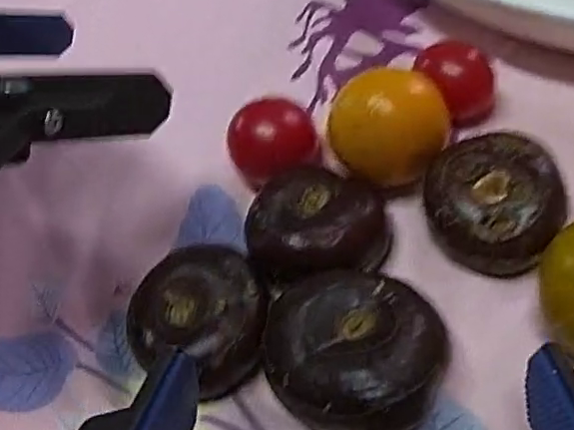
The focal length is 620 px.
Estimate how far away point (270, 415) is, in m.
0.151
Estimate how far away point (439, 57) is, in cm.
20.7
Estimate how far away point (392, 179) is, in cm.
18.3
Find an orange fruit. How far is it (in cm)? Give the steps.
Pixel: (386, 118)
Opposite edges: (350, 170), (426, 77)
Apparent span = √((426 - 350)² + (170 - 77)²) = 120 px
Physical span ≈ 3.6 cm
Depth = focal length · physical span / apparent span = 620 · 3.6 / 120 = 18.6 cm
